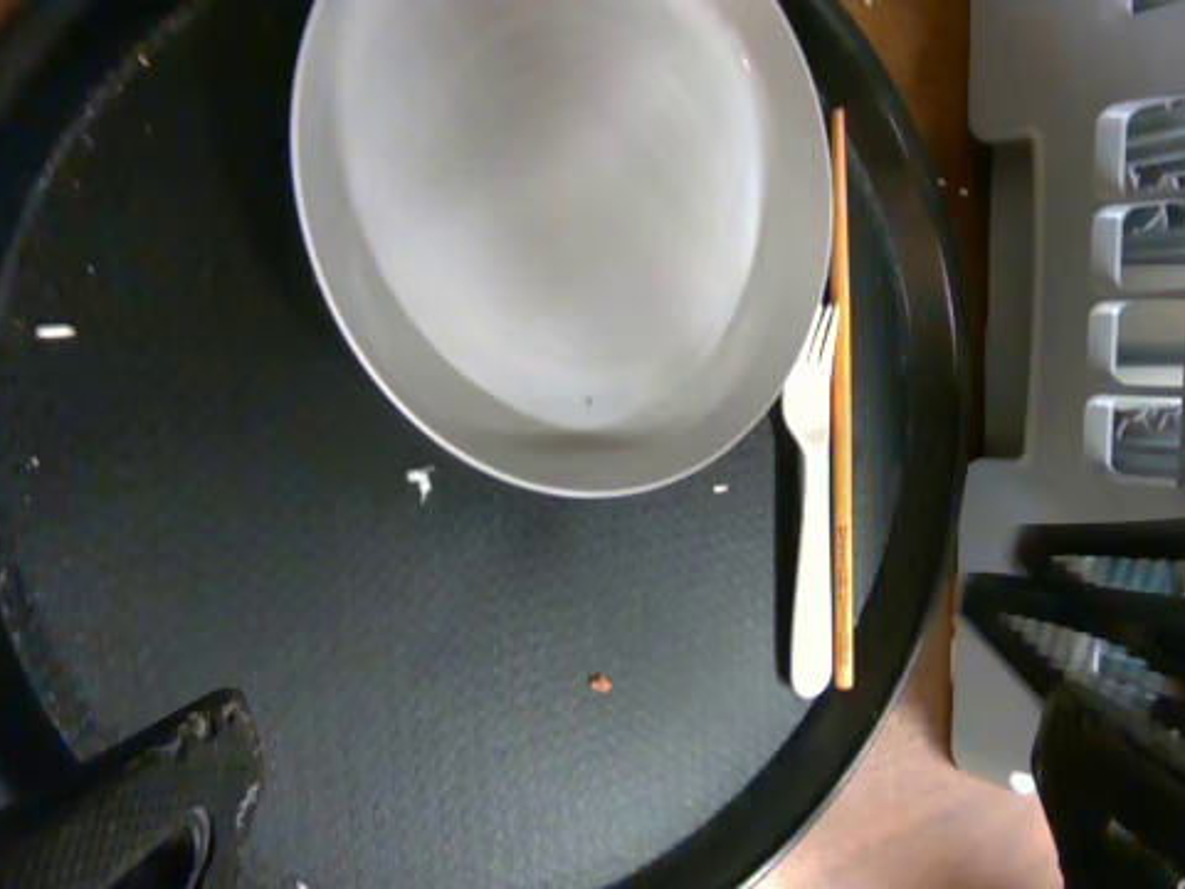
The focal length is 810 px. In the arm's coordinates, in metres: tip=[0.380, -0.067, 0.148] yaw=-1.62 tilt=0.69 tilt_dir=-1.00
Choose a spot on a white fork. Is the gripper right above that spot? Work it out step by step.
White fork: at (808, 386)
Where the gripper would land: (338, 526)
Error right in the picture ≈ 0.178 m
Error up in the picture ≈ 0.040 m
Picture right, in the arm's axes = (cos(yaw), sin(yaw)) = (cos(-1.62), sin(-1.62)) = (-0.049, -0.999)
Picture up, in the arm's axes = (-sin(yaw), cos(yaw)) = (0.999, -0.049)
Move = error right · picture right + error up · picture up = 0.178 · (-0.049, -0.999) + 0.040 · (0.999, -0.049) = (0.031, -0.180) m
Target = tip + move = (0.380, -0.067) + (0.031, -0.180) = (0.411, -0.247) m
Length of the move = √(0.031² + (-0.180)²) = 0.183 m
Lined up (within 0.02 m)? 0.183 ≥ 0.02, so no
